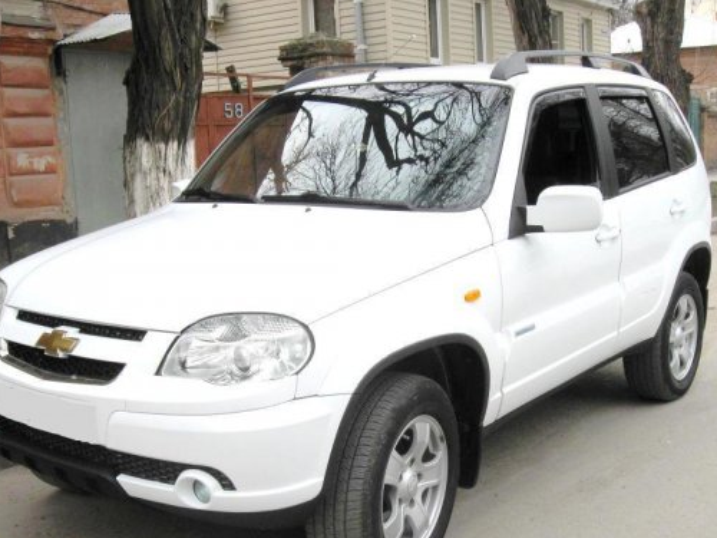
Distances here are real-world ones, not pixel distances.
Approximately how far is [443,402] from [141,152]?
3.82 m

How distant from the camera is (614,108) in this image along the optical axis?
16.1 feet

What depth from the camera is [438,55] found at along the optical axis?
789 inches

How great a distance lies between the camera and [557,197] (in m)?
3.73

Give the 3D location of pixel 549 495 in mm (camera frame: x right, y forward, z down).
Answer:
(873, 4205, 1034)

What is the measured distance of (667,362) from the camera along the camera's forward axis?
17.5ft

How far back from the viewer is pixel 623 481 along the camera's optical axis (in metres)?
4.36

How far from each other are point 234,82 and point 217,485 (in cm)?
1110

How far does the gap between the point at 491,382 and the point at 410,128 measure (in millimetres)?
1200

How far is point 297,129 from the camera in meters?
4.44

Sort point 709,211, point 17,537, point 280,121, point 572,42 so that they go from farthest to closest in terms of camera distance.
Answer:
1. point 572,42
2. point 709,211
3. point 280,121
4. point 17,537

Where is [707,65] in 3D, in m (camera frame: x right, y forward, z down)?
(15.12, 40.66, -8.81)

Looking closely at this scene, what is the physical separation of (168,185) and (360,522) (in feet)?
13.1

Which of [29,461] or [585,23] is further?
[585,23]

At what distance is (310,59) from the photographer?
13225 millimetres

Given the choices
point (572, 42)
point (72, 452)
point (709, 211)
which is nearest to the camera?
point (72, 452)

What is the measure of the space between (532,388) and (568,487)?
2.07 feet

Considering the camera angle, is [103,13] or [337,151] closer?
[337,151]

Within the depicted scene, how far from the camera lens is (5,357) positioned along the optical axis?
3355mm

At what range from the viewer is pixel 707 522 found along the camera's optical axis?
3881 mm

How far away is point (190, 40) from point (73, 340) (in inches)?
148

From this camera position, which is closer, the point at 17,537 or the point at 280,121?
the point at 17,537

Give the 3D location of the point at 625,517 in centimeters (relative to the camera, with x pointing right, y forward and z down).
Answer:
(115, 395, 106)
